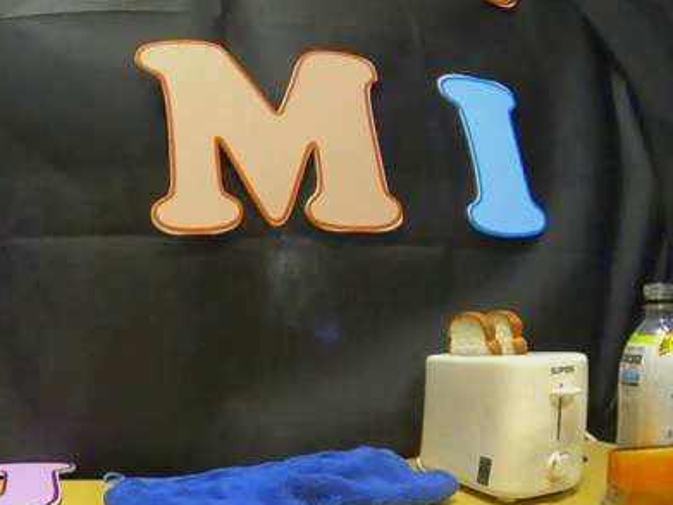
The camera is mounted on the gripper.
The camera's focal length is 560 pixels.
blue cloth pixel: (274, 498)
